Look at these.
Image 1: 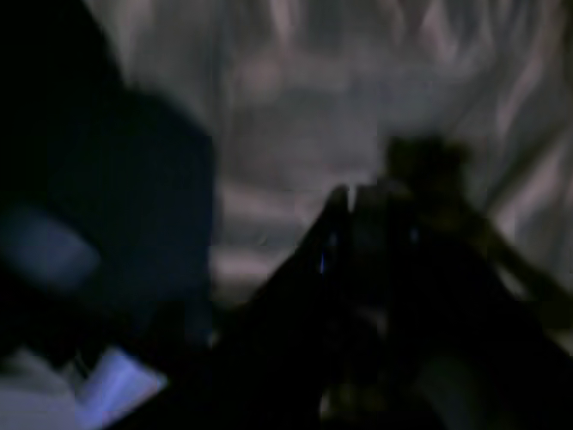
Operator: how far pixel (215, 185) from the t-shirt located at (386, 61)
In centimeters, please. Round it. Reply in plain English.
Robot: The t-shirt located at (386, 61) lies at a distance from pixel (215, 185) of about 9 cm.
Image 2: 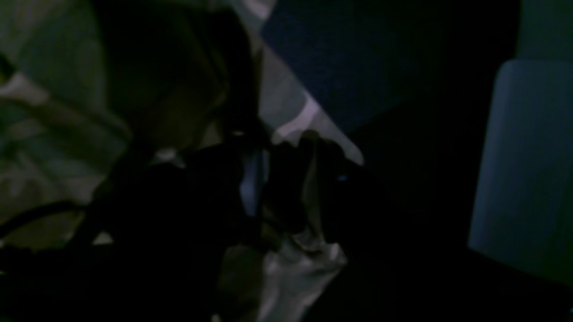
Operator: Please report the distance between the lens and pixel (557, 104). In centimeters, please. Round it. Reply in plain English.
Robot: Pixel (557, 104) appears at a camera distance of 33 cm.
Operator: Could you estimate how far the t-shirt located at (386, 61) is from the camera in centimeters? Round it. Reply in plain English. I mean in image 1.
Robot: Relative to the camera, the t-shirt located at (386, 61) sits at a depth of 21 cm.
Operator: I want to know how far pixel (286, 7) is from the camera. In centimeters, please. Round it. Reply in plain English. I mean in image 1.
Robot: From where the picture was taken, pixel (286, 7) is about 20 cm away.
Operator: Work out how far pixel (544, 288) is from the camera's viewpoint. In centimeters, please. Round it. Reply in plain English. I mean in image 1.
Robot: From the look of it, pixel (544, 288) is 20 cm from the camera.
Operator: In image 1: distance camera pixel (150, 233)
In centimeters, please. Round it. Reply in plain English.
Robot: The camera is separated from pixel (150, 233) by 23 cm.
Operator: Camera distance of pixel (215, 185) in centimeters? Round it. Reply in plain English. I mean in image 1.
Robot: From where the picture was taken, pixel (215, 185) is about 22 cm away.
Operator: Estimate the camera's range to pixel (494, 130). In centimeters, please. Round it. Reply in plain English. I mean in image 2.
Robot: The scene depth at pixel (494, 130) is 37 cm.
